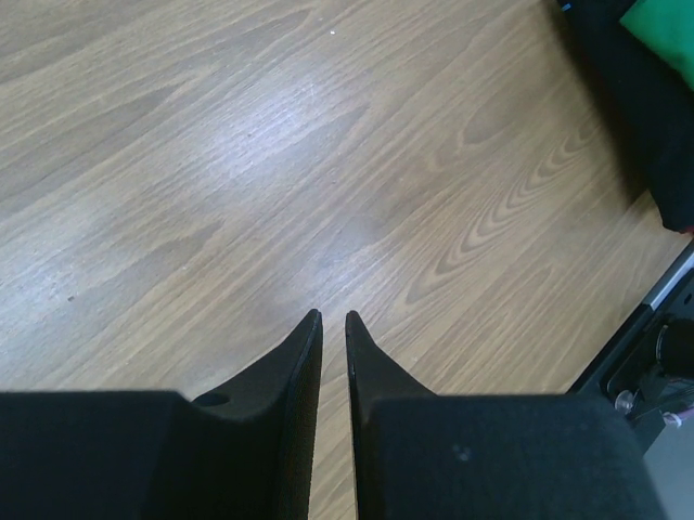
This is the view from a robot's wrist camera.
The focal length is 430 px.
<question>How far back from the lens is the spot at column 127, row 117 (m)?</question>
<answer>The camera is 0.243 m from the spot at column 127, row 117.</answer>
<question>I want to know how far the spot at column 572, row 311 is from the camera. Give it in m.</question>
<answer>0.403 m.</answer>
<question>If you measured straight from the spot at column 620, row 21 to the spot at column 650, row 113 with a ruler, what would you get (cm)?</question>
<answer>Roughly 8.0 cm.</answer>
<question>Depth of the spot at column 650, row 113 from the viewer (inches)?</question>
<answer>It's about 13.8 in away.</answer>
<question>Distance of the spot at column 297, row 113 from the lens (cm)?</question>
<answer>The depth is 28.4 cm.</answer>
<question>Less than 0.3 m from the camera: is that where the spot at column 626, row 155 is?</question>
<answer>Nope</answer>
